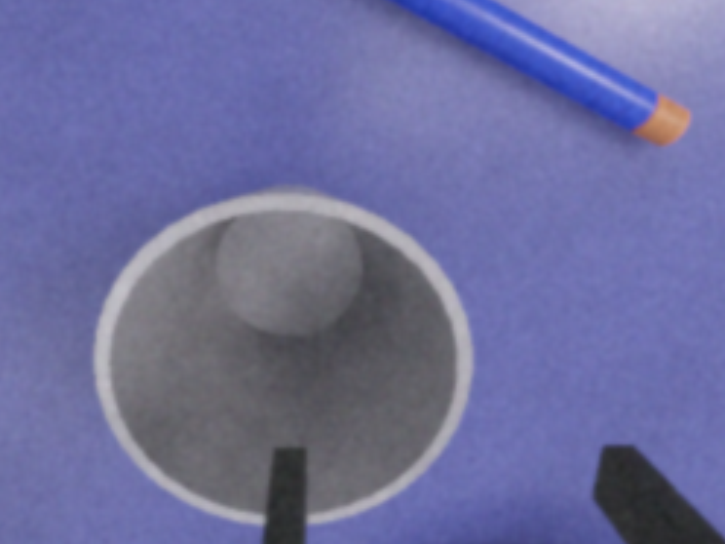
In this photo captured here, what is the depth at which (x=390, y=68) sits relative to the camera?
0.588ft

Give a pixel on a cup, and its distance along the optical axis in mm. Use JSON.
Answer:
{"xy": [282, 355], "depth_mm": 187}

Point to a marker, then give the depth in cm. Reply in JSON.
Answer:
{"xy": [495, 27], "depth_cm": 16.8}

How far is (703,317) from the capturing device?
22.1 centimetres

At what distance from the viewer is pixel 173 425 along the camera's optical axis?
13.3 centimetres

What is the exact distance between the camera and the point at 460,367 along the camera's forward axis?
0.394 feet

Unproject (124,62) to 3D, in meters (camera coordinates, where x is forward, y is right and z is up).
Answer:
(0.169, -0.074, 0.063)

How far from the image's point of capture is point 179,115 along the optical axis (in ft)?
0.57

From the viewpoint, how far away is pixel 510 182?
19.5 cm

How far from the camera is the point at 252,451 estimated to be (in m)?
0.14

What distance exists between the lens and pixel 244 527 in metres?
0.23

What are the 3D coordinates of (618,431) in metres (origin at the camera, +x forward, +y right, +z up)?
(0.235, 0.106, -0.069)
